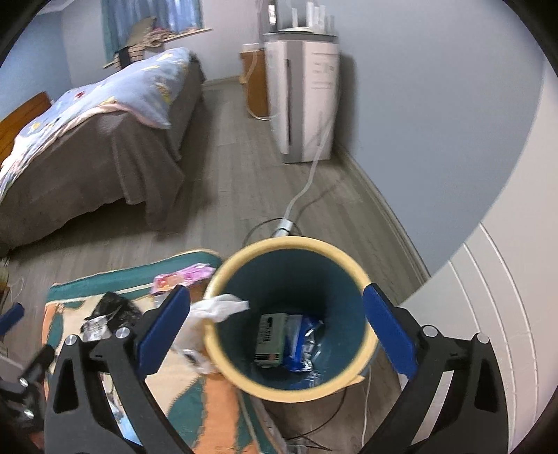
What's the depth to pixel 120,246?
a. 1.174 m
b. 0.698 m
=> b.
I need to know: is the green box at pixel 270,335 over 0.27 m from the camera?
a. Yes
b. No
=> a.
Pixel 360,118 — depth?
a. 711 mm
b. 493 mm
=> a.
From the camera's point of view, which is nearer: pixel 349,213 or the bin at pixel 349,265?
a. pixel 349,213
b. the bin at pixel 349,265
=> b.
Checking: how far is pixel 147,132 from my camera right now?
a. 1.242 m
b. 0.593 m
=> b.
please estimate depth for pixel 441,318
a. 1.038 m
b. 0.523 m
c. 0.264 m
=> c.
